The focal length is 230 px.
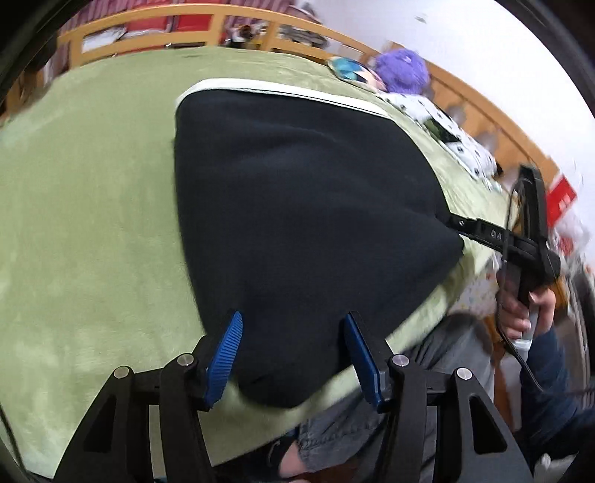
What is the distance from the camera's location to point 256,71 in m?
0.527

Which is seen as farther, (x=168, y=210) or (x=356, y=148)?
(x=356, y=148)

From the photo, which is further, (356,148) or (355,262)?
(356,148)

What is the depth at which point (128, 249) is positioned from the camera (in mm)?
142

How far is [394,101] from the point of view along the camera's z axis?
0.866m

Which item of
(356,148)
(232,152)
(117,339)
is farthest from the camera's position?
(356,148)

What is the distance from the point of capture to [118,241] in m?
0.142

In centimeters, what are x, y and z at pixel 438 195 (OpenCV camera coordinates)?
(19.6, -8.5, 25.5)

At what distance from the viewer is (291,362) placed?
0.116 meters

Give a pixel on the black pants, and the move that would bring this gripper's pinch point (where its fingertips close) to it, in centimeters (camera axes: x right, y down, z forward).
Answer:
(298,208), offset (0.4, -6.9, 2.6)

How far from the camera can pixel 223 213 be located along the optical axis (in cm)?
14.5

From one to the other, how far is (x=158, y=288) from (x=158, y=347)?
4.0 centimetres

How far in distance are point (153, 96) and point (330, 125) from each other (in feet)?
1.202

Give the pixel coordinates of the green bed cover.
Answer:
[88, 224]

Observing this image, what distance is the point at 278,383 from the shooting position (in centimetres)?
11.2

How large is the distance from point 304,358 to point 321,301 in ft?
0.118

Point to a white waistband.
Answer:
[282, 91]

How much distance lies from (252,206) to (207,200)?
32mm

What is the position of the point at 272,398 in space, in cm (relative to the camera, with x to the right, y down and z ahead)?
(-1.2, 8.0, 11.4)

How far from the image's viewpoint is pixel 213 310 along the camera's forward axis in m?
0.130
